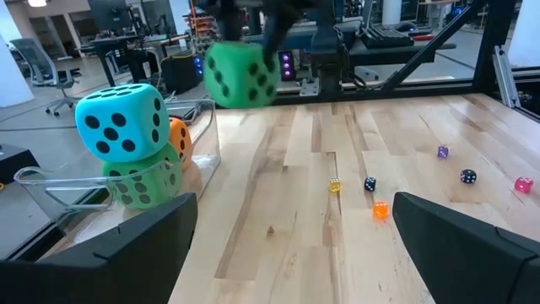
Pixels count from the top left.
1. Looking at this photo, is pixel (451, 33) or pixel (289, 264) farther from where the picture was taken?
The farther one is pixel (451, 33).
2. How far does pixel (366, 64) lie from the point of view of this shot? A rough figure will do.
Roughly 1.03 m.
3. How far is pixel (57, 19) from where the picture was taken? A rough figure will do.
The depth is 4.40 m.
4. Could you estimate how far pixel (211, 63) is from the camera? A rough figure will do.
Pixel (211, 63) sits about 0.36 m away.
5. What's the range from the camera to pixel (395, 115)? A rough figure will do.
Close to 0.60 m.
